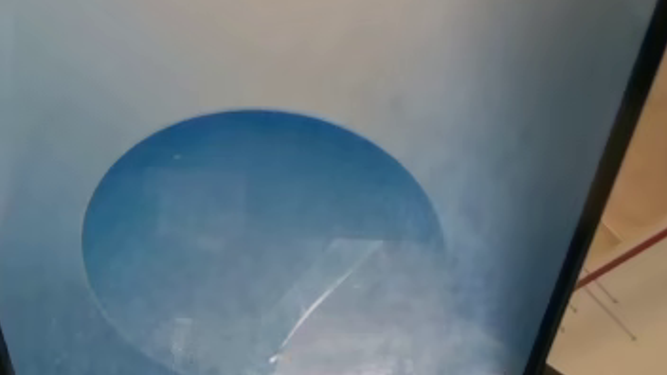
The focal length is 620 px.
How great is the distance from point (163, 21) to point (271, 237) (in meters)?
0.030

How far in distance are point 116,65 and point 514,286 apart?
0.057m

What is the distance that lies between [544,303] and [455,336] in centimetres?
1.2

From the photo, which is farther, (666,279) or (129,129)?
(666,279)

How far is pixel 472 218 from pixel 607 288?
3.924 metres

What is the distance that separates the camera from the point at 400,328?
0.283 feet

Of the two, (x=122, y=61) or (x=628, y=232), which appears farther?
(x=628, y=232)

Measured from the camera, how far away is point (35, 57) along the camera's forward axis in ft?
0.211

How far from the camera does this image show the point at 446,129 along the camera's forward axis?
0.072 meters

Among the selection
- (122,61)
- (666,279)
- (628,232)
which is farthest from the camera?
(666,279)

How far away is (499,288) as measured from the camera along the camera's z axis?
0.083 metres

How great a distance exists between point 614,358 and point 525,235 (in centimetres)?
370.5

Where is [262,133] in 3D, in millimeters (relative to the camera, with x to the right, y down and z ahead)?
(-8, -6, 71)

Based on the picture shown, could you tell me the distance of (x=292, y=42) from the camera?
6.6 centimetres

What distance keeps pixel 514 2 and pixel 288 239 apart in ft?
0.124

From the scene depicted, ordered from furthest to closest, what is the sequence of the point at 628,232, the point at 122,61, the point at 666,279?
the point at 666,279, the point at 628,232, the point at 122,61

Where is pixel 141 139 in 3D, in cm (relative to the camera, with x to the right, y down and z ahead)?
(-2.3, -0.6, 7.0)

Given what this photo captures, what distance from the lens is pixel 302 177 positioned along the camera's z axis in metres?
0.074

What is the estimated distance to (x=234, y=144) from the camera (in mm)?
71

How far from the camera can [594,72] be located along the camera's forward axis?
0.069 meters

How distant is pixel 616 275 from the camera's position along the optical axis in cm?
367.4

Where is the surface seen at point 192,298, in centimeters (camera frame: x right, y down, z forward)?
(-1.9, 1.5, 8.2)

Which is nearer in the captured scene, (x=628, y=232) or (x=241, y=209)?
(x=241, y=209)
